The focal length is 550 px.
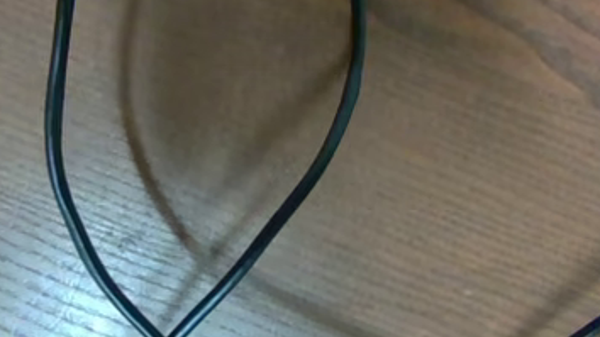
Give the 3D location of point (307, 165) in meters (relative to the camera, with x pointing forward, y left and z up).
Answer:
(0.209, -0.002, 0.001)

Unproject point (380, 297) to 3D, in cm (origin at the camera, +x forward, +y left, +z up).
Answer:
(21.8, -3.0, -5.0)

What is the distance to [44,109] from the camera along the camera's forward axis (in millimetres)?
189

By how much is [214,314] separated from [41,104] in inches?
4.01

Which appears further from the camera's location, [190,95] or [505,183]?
[505,183]

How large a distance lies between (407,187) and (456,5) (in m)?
0.069

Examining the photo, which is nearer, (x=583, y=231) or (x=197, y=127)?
(x=197, y=127)

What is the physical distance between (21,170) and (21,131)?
0.014 m

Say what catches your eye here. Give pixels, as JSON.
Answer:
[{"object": "long black cable", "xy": [56, 105]}]

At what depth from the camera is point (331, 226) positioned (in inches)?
8.36

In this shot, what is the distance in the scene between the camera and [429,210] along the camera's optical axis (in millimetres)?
218

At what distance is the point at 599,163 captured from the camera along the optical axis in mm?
228

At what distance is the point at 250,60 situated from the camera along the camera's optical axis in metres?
0.203

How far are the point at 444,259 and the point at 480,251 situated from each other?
0.014 m

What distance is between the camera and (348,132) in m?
0.211

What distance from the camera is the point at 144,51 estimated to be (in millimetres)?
196

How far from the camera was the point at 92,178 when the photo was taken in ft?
0.643
